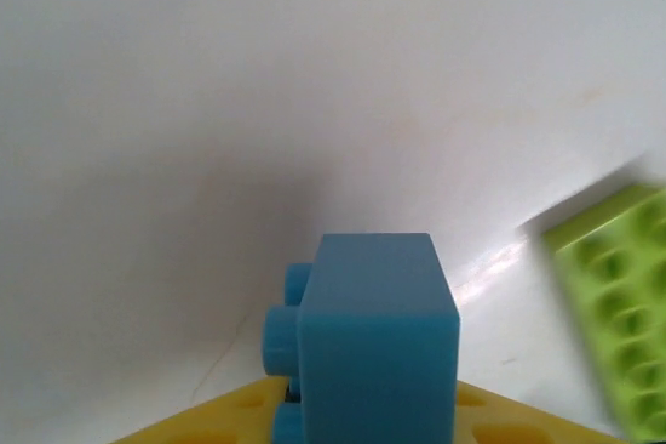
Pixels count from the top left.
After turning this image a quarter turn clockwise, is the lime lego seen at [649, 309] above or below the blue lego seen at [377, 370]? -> below
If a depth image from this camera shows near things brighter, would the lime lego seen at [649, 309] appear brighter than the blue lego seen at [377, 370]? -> no
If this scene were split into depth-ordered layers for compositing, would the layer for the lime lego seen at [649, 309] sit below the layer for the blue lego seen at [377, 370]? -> yes
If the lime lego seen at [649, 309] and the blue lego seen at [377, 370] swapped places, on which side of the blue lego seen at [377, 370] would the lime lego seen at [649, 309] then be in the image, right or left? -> left
